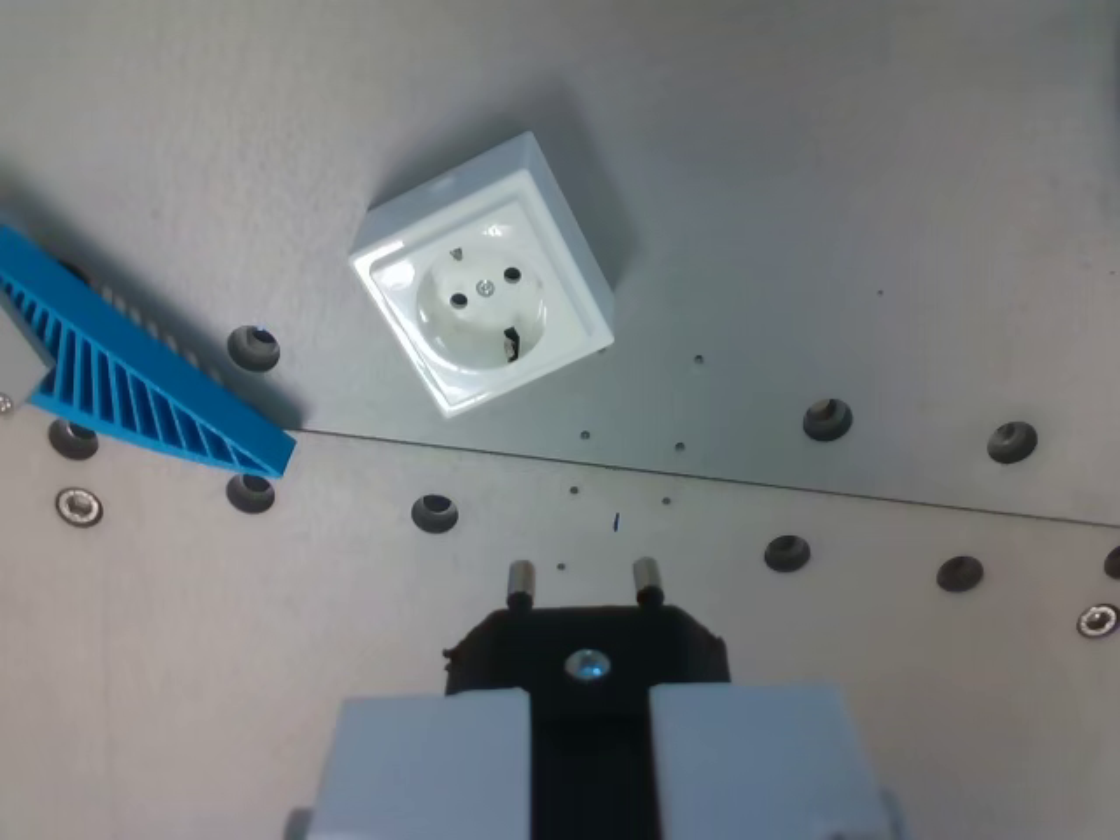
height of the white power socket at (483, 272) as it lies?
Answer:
51 millimeters.
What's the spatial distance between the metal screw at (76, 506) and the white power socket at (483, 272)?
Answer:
185 millimeters.
